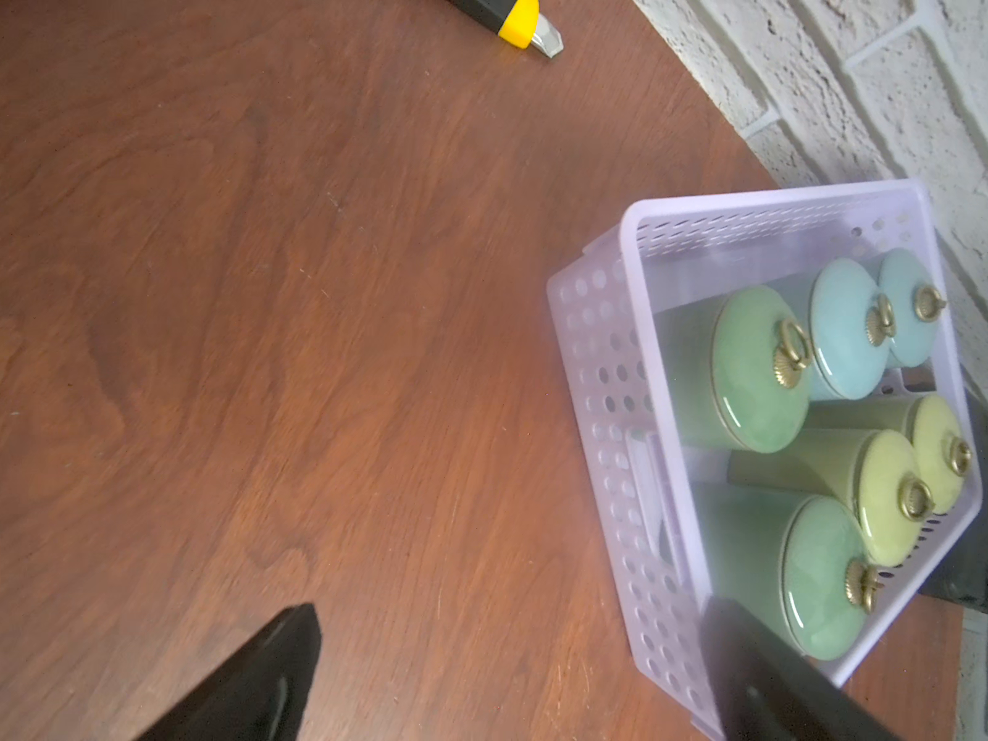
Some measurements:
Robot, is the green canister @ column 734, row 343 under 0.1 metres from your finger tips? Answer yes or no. No
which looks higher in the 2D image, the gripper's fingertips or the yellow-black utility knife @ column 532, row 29 The yellow-black utility knife @ column 532, row 29
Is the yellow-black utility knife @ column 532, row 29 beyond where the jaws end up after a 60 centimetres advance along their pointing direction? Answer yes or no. No
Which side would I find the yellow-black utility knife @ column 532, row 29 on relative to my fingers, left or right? Right
